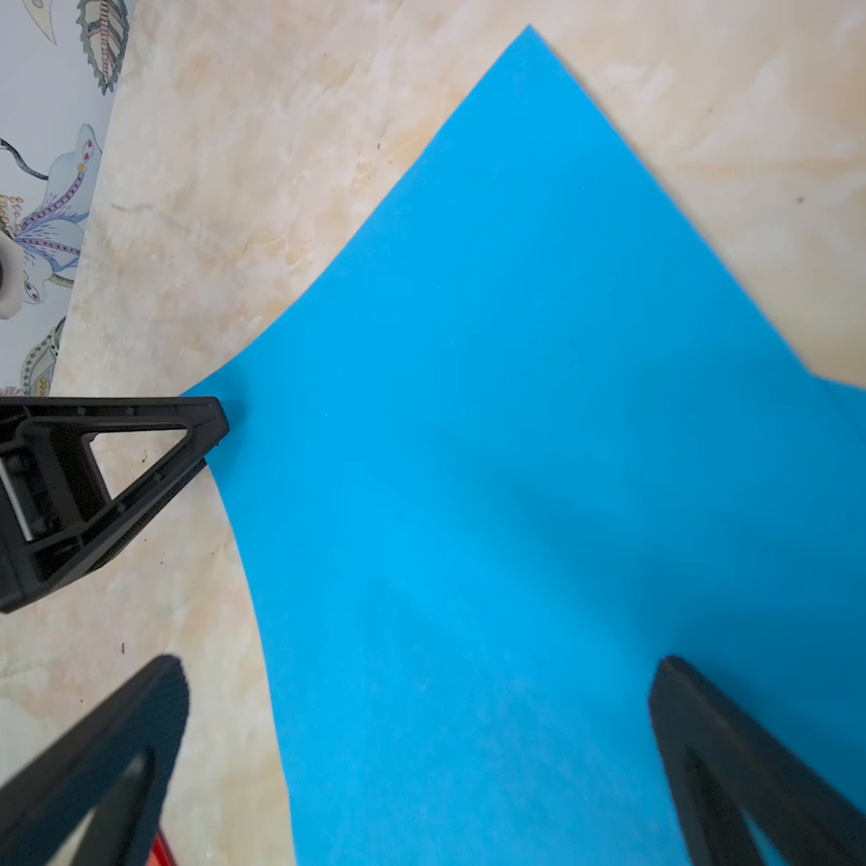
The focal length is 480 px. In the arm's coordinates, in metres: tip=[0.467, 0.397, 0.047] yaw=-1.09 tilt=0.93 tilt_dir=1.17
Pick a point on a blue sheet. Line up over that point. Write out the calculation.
Blue sheet: pixel (543, 473)
Where the gripper would land: (505, 665)
Offset right in the picture ≈ 0.012 m
Offset up in the picture ≈ 0.042 m
Picture right, in the arm's axes = (cos(yaw), sin(yaw)) = (cos(-1.09), sin(-1.09)) = (0.462, -0.887)
Picture up, in the arm's axes = (-sin(yaw), cos(yaw)) = (0.887, 0.462)
Move = offset right * picture right + offset up * picture up = 0.012 * (0.462, -0.887) + 0.042 * (0.887, 0.462) = (0.043, 0.009) m
Target = tip + move = (0.467, 0.397) + (0.043, 0.009) = (0.510, 0.406) m
Distance to move = sqrt(0.043^2 + 0.009^2) = 0.044 m
Lined up already (within 0.02 m)? 0.044 >= 0.02, so no
